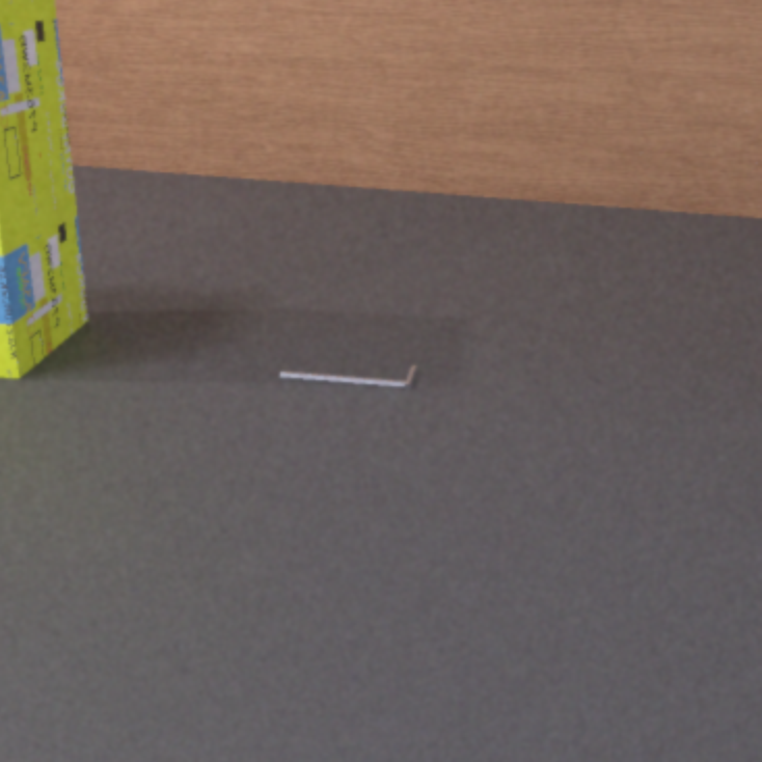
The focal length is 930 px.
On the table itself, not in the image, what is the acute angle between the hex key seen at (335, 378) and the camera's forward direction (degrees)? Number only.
80
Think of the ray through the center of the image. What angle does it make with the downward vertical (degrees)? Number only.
66
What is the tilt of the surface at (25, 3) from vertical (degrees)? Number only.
0
